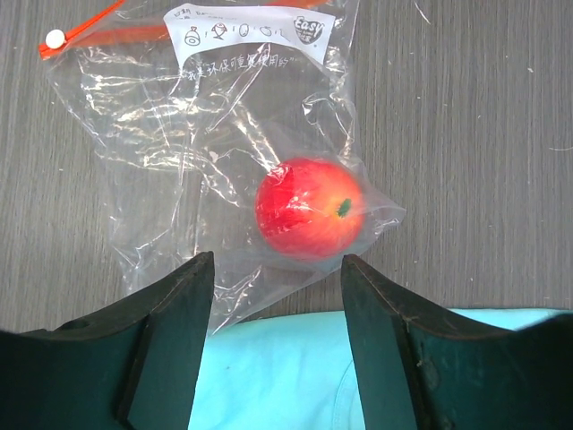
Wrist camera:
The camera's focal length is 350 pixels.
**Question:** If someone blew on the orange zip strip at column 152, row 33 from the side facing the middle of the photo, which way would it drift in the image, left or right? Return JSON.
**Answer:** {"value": "left"}

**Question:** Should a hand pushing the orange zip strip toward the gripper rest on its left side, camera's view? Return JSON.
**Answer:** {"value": "yes"}

